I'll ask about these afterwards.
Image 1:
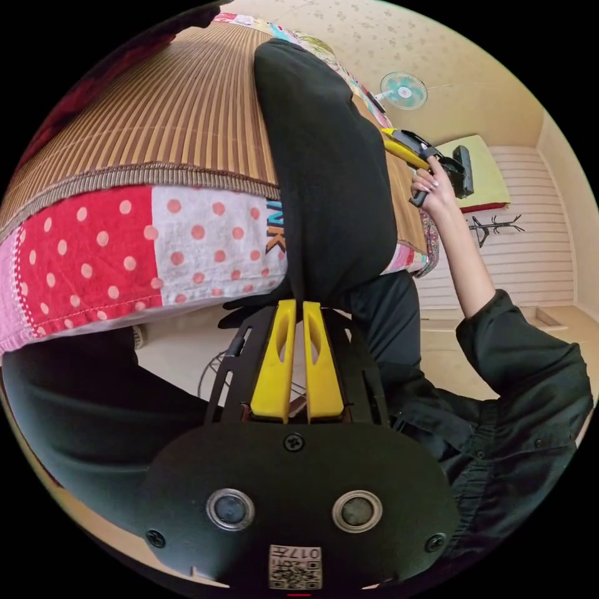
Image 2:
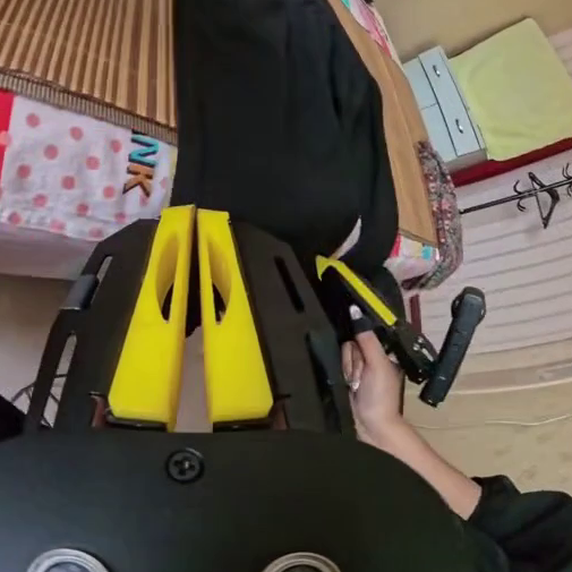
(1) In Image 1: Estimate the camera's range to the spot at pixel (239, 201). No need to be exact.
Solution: 12 centimetres
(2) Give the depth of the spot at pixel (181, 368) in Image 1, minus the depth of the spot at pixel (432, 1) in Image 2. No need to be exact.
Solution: -90 centimetres
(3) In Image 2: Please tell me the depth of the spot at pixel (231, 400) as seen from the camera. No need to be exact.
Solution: 7 centimetres
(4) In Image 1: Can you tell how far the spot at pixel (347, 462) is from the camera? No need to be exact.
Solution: 4 centimetres
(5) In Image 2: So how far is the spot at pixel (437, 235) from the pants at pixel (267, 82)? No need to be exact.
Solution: 95 centimetres
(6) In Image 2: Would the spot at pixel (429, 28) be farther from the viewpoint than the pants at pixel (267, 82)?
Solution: yes
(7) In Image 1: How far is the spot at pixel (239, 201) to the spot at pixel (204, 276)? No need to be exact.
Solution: 7 centimetres
